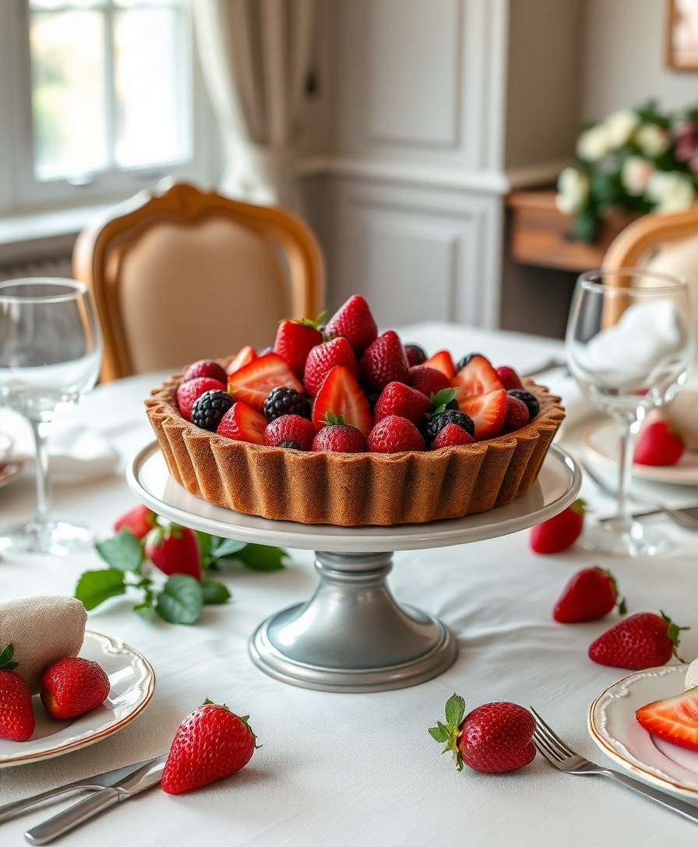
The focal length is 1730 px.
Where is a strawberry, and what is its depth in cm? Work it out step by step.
Pixel: (487, 735)
Edges: (431, 727), (533, 743)
Size in the image = sqrt((533 - 431)^2 + (743 - 727)^2) = 103 px
True size: about 5.3 cm
Depth = focal length * true size / size in the image = 1730 * 5.3 / 103 = 89.0 cm
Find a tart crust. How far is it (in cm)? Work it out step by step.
Pixel: (352, 472)
Edges: (170, 469), (535, 475)
Size in the image = sqrt((535 - 170)^2 + (475 - 469)^2) = 365 px
True size: about 20.4 cm
Depth = focal length * true size / size in the image = 1730 * 20.4 / 365 = 96.7 cm
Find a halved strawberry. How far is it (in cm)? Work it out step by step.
Pixel: (262, 379)
Edges: (228, 390), (291, 370)
Size in the image = sqrt((291 - 228)^2 + (390 - 370)^2) = 66 px
True size: about 4.0 cm
Depth = focal length * true size / size in the image = 1730 * 4.0 / 66 = 104.8 cm
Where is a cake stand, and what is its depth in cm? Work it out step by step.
Pixel: (353, 581)
Edges: (129, 486), (560, 510)
Size in the image = sqrt((560 - 129)^2 + (510 - 486)^2) = 432 px
True size: about 25.1 cm
Depth = focal length * true size / size in the image = 1730 * 25.1 / 432 = 100.5 cm
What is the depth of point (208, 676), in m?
0.998
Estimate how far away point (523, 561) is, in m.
1.163
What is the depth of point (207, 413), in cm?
101.1
